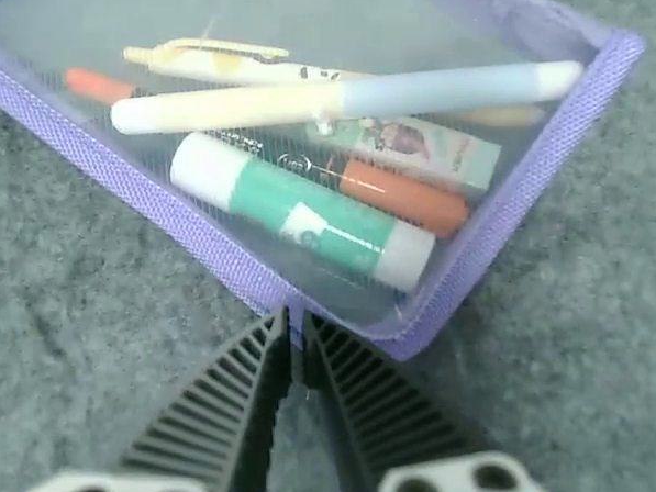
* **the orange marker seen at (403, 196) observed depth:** 150 millimetres
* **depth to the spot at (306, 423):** 149 millimetres
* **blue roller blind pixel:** Not visible
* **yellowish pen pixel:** (204, 53)
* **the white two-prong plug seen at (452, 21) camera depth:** Not in view
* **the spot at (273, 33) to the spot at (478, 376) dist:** 139 millimetres
